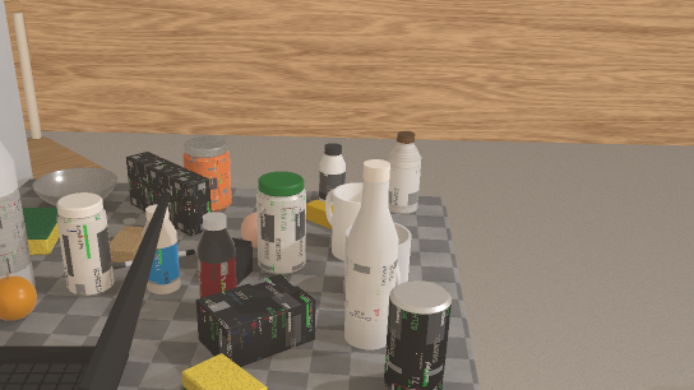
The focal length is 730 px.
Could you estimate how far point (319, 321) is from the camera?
946 millimetres

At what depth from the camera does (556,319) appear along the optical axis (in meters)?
2.172

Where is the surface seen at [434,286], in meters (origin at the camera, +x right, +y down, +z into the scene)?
(0.095, 0.100, 0.796)

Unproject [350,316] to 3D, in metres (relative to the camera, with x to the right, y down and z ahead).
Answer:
(0.004, 0.149, 0.886)

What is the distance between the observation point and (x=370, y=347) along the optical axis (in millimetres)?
889

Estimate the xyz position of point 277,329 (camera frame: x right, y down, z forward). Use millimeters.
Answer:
(-83, 161, 862)

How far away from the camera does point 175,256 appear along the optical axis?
3.251 feet

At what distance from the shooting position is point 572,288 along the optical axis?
7.702 ft

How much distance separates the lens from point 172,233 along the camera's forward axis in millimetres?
979

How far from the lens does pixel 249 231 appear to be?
1.106 m

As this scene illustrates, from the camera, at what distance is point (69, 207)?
936 millimetres

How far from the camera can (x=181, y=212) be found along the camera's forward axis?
1165mm
